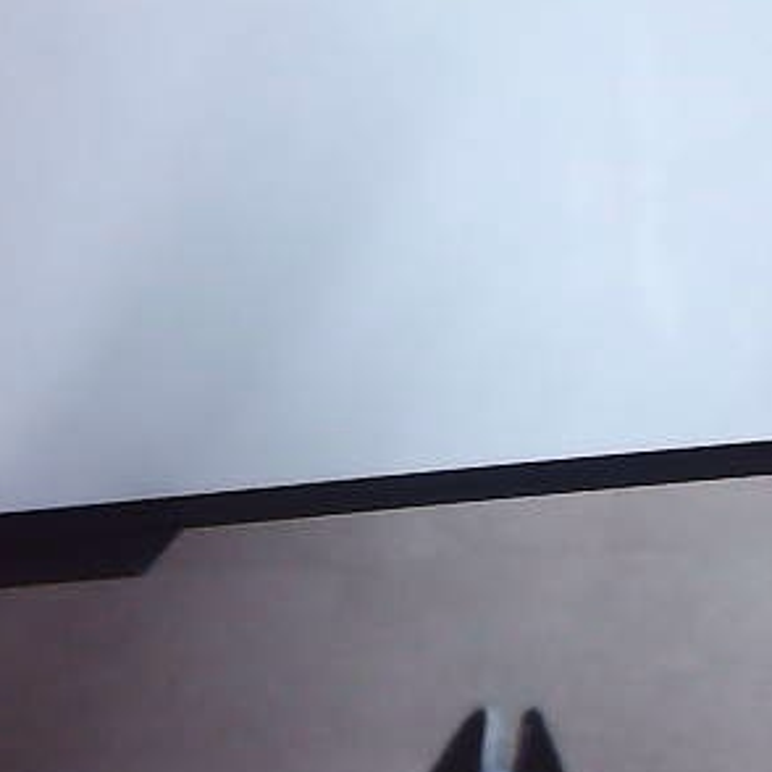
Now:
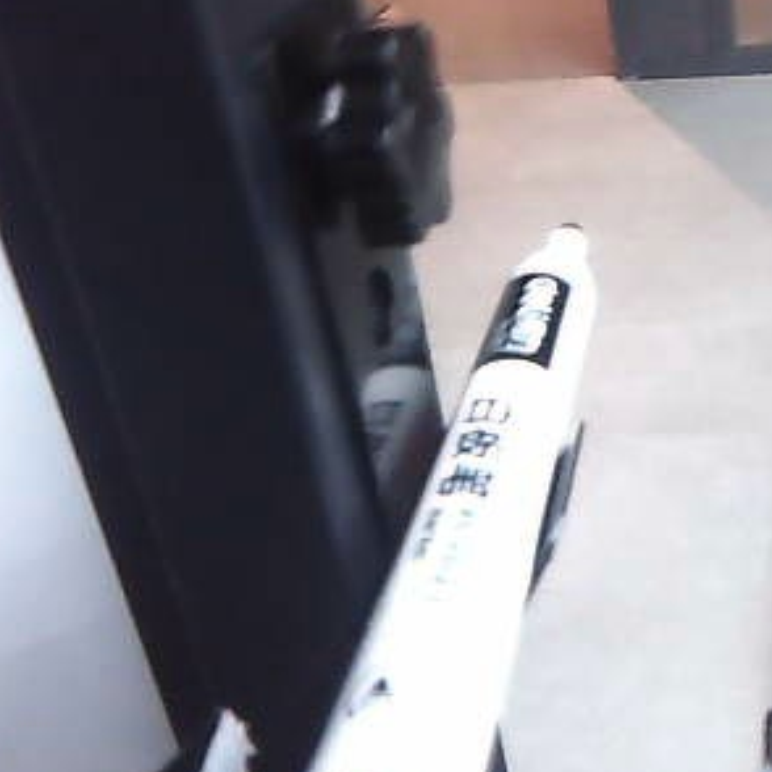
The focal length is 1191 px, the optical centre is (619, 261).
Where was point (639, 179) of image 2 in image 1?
hidden
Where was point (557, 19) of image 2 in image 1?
out of view
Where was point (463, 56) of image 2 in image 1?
out of view
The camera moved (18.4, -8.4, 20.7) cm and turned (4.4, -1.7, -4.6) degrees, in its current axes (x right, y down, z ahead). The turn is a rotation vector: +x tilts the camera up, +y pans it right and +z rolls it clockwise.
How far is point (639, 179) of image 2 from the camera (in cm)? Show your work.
Match in image 1: hidden, so can't triangulate
Estimated depth ≈ 240.3 cm
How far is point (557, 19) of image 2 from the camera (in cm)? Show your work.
Match in image 1: out of view, so can't triangulate
Estimated depth ≈ 326.9 cm
